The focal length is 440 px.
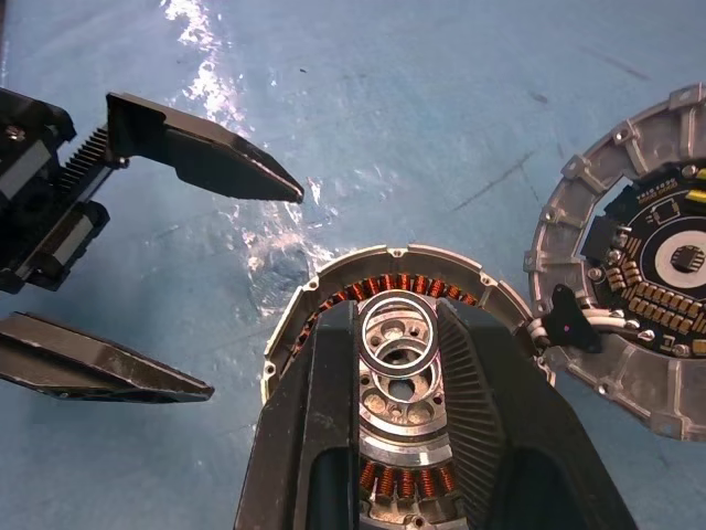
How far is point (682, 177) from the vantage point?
12.4cm

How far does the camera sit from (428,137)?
250 millimetres

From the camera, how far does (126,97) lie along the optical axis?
0.505ft

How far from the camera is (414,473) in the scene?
139 mm

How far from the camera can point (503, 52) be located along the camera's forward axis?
0.285 metres

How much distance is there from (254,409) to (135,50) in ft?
0.889

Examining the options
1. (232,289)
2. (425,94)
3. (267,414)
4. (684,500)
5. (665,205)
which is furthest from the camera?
(425,94)

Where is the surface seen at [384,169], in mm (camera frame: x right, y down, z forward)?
(19, -52, 239)

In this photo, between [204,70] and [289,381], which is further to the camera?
[204,70]

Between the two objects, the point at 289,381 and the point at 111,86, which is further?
the point at 111,86

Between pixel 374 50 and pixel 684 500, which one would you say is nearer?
pixel 684 500

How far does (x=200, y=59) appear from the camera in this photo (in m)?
0.296

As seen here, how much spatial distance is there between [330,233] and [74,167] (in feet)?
0.365

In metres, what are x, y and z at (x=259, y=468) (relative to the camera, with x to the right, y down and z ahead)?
(-0.012, 0.028, 0.060)

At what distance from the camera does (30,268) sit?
0.475ft

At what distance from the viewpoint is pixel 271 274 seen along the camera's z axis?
0.683 ft

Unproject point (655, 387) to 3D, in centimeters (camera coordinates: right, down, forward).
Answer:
(8.4, 3.4, 11.9)

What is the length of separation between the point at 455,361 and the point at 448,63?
0.249 m

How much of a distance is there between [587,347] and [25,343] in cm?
16.5

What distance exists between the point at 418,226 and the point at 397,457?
114 mm

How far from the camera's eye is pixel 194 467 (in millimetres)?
166

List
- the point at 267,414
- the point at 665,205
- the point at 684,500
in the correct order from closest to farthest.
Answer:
the point at 267,414, the point at 665,205, the point at 684,500

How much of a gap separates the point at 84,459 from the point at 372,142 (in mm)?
204
